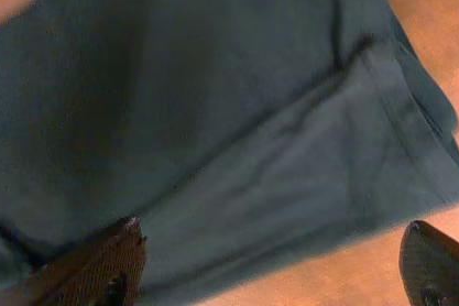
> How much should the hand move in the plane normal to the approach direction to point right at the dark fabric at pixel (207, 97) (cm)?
6.5 cm to the left, 6.6 cm down
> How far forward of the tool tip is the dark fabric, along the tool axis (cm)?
25.0 cm
